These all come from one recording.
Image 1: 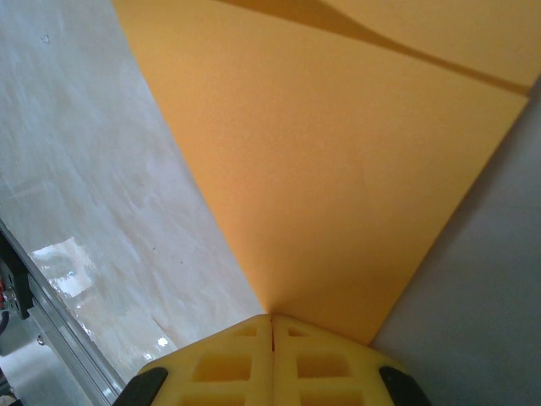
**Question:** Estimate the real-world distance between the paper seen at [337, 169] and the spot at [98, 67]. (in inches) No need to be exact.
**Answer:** 4

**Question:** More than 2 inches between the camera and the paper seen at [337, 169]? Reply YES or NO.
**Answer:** YES.

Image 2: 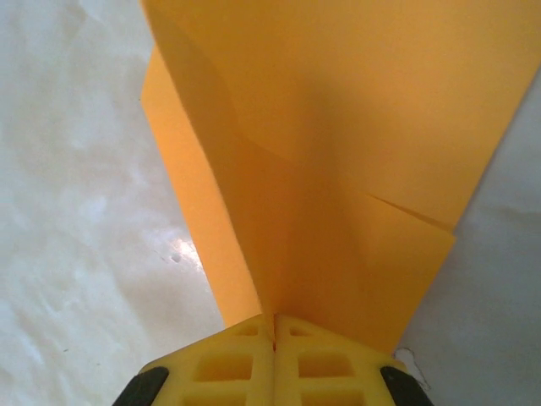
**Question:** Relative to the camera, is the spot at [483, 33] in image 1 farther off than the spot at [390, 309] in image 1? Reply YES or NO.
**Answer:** NO.

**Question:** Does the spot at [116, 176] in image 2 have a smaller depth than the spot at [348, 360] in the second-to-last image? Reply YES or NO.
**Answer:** NO.

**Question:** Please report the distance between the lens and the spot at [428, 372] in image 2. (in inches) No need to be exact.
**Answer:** 3

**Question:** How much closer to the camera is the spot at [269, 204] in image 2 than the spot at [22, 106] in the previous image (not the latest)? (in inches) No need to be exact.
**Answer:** 3

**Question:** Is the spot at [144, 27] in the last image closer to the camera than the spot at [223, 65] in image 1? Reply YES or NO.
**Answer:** NO.

